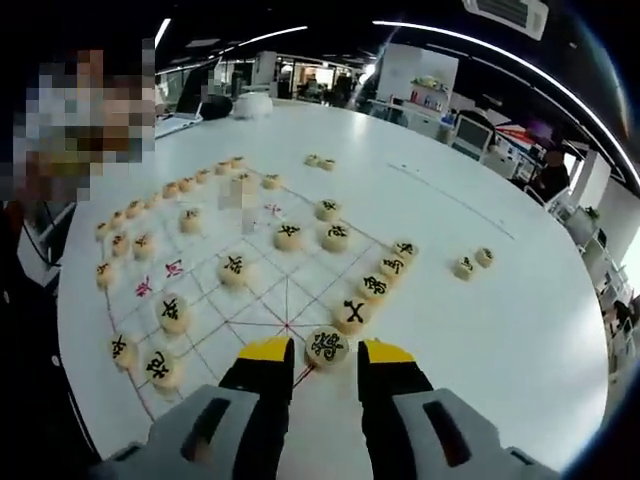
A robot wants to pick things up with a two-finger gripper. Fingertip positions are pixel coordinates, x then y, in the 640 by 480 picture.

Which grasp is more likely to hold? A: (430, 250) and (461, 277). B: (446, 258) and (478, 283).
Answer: B

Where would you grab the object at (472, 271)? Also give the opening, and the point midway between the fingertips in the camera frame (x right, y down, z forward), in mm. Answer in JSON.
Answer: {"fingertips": [[449, 256], [478, 282]], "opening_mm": 45, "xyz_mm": [148, 30, 189]}

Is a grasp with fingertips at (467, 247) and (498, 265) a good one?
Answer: Yes

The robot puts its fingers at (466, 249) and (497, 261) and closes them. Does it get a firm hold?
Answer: Yes

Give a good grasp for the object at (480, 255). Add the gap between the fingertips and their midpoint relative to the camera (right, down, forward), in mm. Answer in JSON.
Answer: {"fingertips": [[470, 246], [496, 270]], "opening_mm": 47, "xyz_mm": [195, 21, 207]}

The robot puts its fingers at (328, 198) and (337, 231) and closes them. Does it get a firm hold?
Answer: No

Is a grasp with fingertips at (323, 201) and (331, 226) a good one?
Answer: Yes

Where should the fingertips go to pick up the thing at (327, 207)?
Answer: [[314, 203], [340, 221]]

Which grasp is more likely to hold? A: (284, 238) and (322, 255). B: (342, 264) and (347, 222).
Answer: B

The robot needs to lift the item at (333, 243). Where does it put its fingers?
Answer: [[312, 235], [358, 245]]

